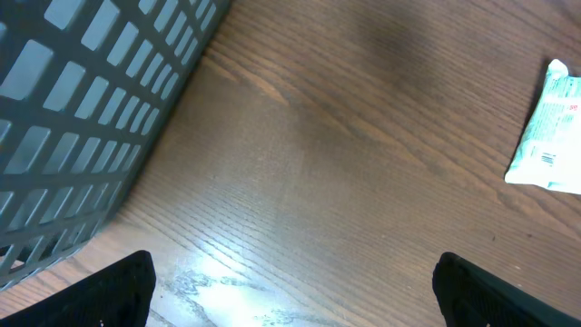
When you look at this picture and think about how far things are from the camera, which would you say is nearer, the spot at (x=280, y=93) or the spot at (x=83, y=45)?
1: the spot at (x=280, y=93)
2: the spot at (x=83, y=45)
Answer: 2
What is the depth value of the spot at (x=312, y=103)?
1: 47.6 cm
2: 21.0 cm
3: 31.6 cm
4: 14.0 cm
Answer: 3
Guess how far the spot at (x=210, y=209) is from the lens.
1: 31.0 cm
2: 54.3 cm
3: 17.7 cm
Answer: 1
